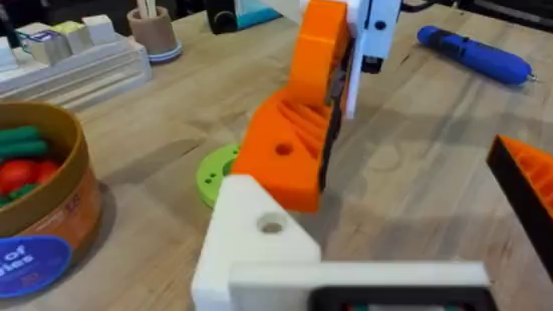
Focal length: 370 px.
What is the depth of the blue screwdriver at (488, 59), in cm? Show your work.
Physical span ≈ 21.4 cm
Endpoints: (420, 29), (536, 81)
Span in pixels = sqrt((536 - 420)^2 + (81 - 29)^2) = 127 px
Distance from the camera = focal length * physical span / span in pixels = 370 * 21.4 / 127 = 62.3 cm
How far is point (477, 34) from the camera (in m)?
0.763
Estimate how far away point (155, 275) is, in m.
0.299
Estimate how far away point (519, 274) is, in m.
0.325
